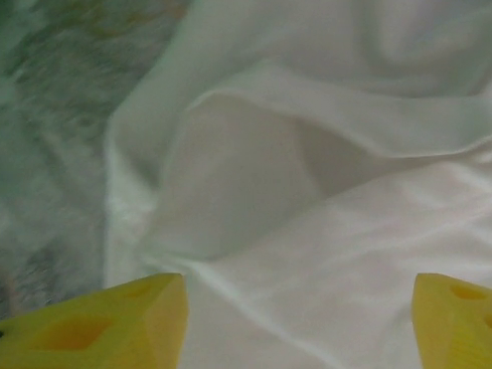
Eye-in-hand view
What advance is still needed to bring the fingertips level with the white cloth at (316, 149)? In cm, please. about 4.7 cm
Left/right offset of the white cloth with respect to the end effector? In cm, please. right 0.5 cm
